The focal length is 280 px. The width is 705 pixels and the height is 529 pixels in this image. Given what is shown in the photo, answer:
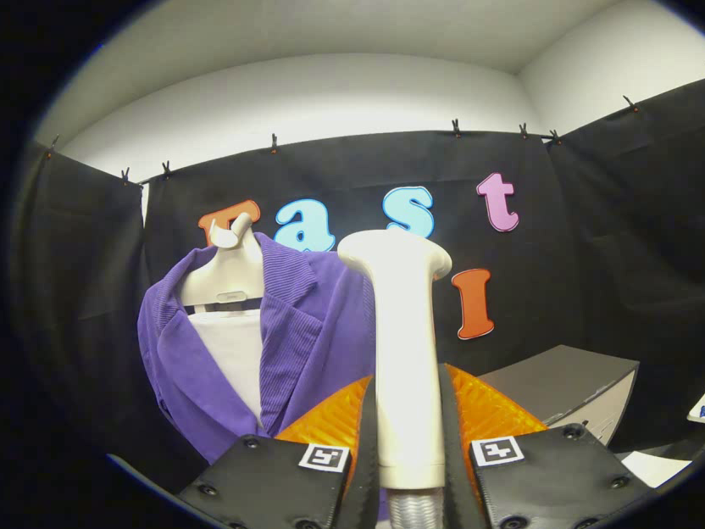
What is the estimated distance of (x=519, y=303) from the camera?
100.8cm

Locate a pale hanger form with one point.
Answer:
[227, 270]

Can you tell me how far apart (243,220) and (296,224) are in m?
0.653

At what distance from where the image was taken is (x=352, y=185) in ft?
3.411

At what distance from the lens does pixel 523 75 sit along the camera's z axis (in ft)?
4.473

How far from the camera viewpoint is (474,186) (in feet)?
3.453

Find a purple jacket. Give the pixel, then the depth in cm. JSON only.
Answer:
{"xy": [302, 334], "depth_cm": 34.3}

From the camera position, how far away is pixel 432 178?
1052 millimetres

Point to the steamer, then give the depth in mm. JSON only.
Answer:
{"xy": [403, 351], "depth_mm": 115}

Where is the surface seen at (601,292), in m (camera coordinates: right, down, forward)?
(1.149, 0.161, 0.909)

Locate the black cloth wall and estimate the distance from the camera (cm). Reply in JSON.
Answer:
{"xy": [624, 224], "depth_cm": 77.7}

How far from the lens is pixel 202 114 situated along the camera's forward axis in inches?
47.41

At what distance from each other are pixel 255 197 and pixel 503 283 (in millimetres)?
1084

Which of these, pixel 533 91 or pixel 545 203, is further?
pixel 533 91

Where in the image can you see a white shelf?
(700, 415)

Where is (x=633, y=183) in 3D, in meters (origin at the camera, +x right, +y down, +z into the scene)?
(1.205, -0.423, 0.688)

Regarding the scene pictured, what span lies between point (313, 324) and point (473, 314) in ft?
2.807

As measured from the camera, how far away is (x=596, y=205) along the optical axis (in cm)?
90.1

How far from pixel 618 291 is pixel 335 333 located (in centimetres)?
130.6

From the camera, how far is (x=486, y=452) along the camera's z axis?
5.6 centimetres

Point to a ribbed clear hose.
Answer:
(416, 520)

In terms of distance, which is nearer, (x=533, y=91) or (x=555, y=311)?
(x=555, y=311)

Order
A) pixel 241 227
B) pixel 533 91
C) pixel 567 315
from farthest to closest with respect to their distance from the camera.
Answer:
pixel 533 91 → pixel 567 315 → pixel 241 227
